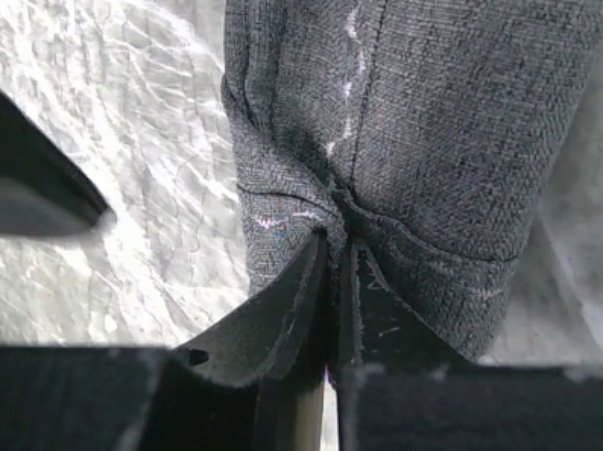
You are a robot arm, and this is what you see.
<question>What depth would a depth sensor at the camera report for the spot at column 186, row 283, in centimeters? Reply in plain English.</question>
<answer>It's roughly 20.8 centimeters from the lens.</answer>
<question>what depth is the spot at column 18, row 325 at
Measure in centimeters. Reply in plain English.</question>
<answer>Depth: 27.6 centimeters.</answer>
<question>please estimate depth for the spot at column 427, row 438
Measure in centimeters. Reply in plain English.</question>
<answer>About 3.1 centimeters from the camera.</answer>
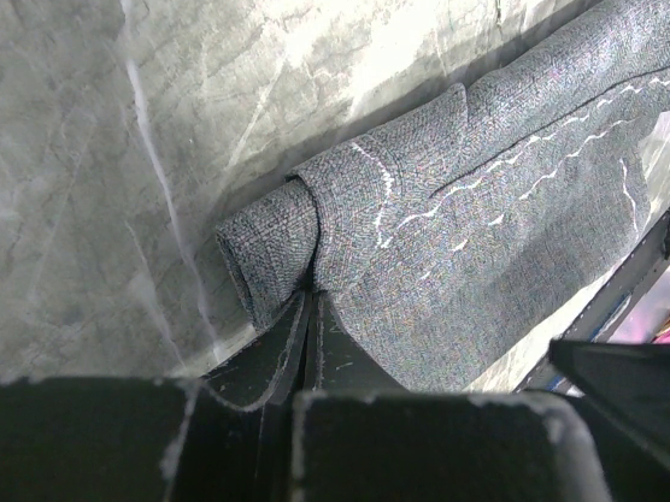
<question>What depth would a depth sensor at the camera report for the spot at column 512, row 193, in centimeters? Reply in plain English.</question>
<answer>It's roughly 20.3 centimeters from the lens.</answer>
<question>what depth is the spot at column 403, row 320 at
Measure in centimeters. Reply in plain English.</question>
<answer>Depth: 19.0 centimeters.</answer>
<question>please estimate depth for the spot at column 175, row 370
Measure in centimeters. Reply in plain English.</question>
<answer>About 13.7 centimeters from the camera.</answer>
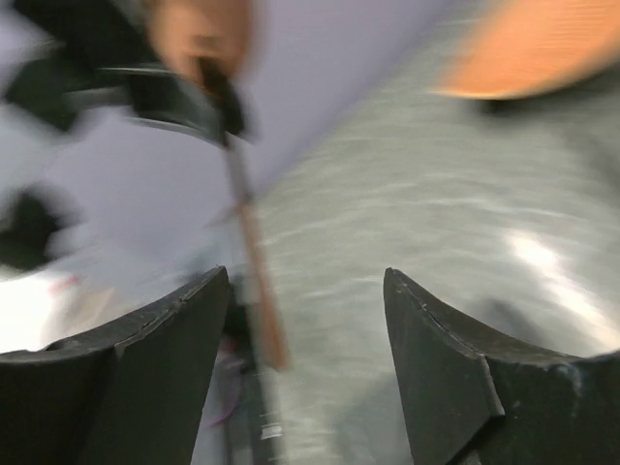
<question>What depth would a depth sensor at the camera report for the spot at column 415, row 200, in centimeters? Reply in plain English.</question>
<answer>It's roughly 55.8 centimeters from the lens.</answer>
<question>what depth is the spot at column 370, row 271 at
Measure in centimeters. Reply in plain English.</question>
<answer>Depth: 55.9 centimeters.</answer>
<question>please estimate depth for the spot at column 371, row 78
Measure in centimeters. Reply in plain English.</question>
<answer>About 75.2 centimeters from the camera.</answer>
